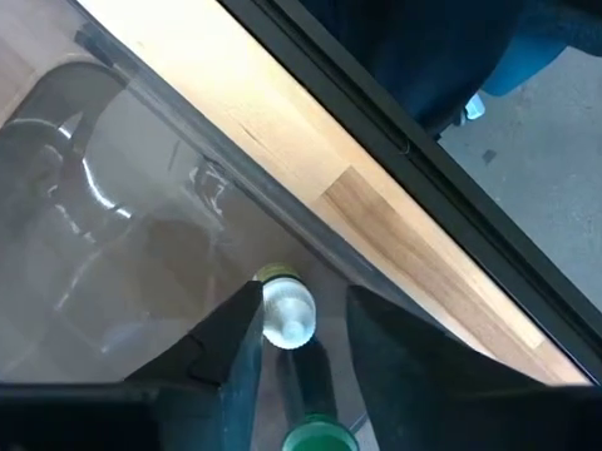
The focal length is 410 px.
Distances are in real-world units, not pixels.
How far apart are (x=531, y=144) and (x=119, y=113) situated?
41.86 inches

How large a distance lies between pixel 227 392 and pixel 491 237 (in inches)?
5.13

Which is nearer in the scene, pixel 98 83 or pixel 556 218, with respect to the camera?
pixel 98 83

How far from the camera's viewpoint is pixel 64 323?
0.148 metres

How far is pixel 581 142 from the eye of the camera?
1011 millimetres

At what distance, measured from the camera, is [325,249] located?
0.505 feet

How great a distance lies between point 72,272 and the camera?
0.483ft

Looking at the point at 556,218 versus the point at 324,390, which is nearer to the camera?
the point at 324,390

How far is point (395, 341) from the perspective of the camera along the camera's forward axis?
0.075m

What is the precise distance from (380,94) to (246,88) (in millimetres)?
49

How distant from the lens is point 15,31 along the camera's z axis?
0.140m

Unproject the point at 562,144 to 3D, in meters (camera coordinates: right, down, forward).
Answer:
(0.616, -0.191, 1.008)

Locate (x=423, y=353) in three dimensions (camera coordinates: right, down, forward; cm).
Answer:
(2.0, 2.2, 7.0)

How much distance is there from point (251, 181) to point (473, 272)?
0.091m

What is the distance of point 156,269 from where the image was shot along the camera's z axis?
5.89 inches

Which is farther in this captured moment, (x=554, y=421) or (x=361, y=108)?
(x=361, y=108)

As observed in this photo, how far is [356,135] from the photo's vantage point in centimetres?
15.2

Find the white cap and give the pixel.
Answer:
[274, 311]
